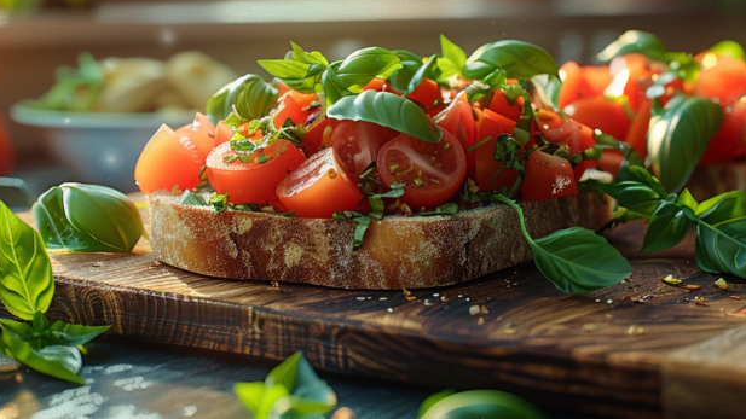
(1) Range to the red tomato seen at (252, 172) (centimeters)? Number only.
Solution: 47.5
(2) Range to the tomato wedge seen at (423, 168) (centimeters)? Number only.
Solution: 46.8
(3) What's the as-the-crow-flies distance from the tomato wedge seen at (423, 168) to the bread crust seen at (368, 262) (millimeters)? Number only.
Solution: 32
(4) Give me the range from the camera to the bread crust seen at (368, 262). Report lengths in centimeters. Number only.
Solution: 46.1
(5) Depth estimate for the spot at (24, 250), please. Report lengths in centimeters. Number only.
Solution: 44.2
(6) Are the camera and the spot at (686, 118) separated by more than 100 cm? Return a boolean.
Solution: false
